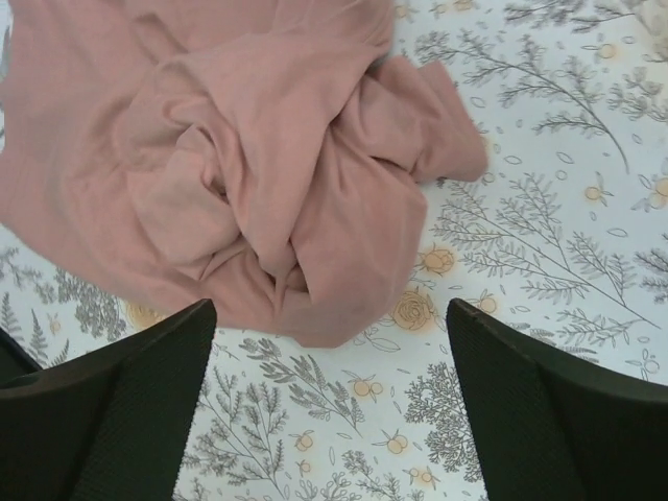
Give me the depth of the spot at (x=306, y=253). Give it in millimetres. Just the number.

224

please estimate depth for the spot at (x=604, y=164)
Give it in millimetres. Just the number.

259

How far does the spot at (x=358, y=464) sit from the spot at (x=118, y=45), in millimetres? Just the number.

373

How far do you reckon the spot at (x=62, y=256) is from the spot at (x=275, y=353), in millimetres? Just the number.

196

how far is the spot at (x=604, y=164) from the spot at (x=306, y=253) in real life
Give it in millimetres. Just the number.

199

